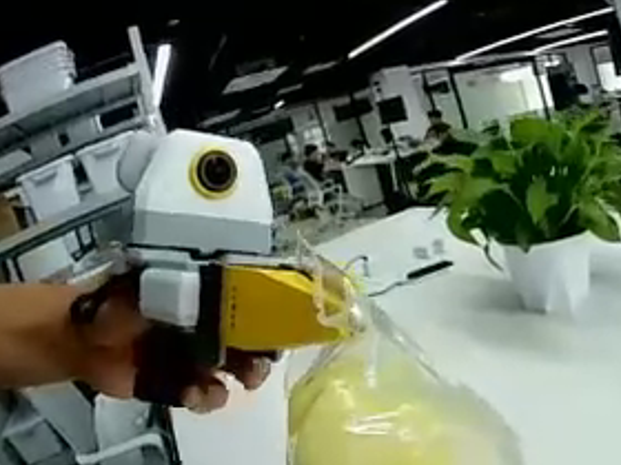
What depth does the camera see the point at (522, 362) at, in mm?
It's about 581 millimeters away.
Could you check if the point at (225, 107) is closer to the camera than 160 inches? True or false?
false
